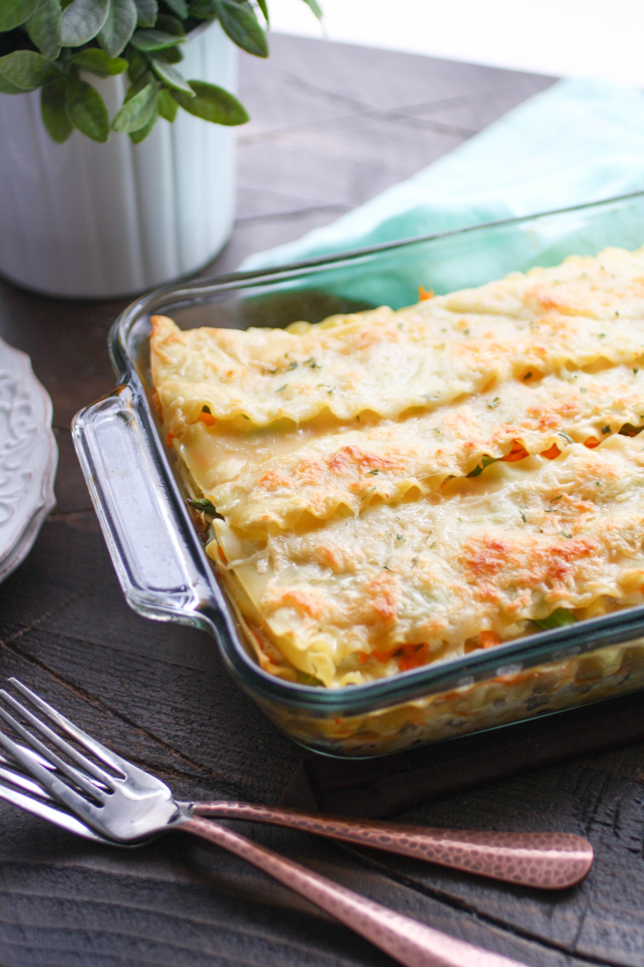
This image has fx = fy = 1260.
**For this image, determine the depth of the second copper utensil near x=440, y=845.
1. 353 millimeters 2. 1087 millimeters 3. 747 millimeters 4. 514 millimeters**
1

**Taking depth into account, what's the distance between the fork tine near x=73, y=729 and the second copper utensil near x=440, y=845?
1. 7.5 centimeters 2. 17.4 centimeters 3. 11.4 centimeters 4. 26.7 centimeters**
3

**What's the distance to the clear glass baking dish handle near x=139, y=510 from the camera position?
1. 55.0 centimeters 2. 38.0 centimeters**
2

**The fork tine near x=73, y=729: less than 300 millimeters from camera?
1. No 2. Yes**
1

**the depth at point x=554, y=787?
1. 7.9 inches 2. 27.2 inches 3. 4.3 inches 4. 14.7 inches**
4

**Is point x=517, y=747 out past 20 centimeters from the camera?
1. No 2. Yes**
2

